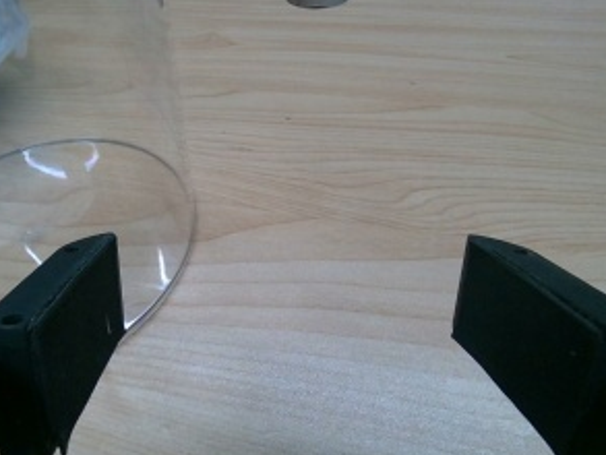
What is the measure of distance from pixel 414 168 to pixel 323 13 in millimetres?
183

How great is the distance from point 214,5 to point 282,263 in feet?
0.881

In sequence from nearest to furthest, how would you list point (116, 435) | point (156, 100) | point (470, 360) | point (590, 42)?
point (116, 435) < point (470, 360) < point (156, 100) < point (590, 42)

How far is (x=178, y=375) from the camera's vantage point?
0.141 metres

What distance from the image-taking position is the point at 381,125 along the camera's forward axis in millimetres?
235

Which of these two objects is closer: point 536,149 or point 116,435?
point 116,435

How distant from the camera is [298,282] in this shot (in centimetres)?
16.7

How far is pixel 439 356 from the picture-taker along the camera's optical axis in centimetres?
14.9

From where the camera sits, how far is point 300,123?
0.780 feet

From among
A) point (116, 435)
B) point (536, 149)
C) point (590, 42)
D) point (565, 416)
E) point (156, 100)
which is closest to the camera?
point (565, 416)

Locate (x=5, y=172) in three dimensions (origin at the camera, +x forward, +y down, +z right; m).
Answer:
(0.209, -0.028, -0.149)

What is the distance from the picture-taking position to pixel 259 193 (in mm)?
200

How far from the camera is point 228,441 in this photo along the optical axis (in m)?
0.128

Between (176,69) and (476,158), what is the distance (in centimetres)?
18.5

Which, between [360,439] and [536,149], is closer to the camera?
[360,439]

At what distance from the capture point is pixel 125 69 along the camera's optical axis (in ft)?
0.921

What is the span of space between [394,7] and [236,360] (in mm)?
296

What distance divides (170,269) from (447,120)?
158mm

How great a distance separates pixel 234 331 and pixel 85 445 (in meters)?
0.057

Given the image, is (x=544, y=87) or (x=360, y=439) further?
(x=544, y=87)

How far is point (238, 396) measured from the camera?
0.138 m

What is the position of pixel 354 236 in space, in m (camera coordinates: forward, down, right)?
(0.183, 0.004, 0.020)

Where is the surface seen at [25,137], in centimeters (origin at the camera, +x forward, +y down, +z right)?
(23.0, -5.0, -15.2)
